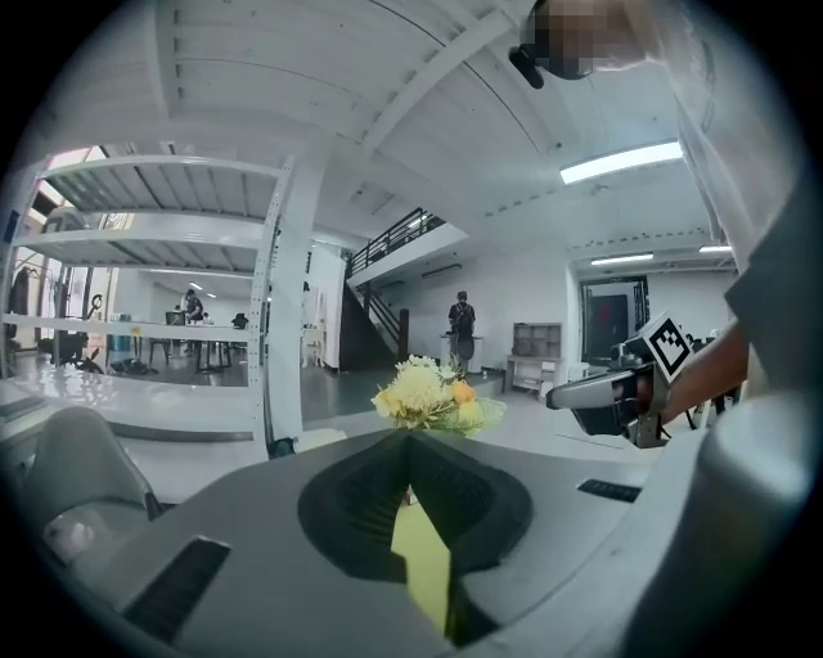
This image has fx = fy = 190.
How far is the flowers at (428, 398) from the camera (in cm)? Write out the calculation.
Physical size ≈ 13.0 cm
Endpoints: (396, 375), (476, 433)
Size in the image = √((476 - 396)² + (433 - 375)²) = 99 px
Depth = focal length × physical size / size in the image = 190 × 13.0 / 99 = 24.9 cm
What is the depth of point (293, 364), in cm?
123.7
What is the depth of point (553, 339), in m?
2.94
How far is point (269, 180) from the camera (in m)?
0.77
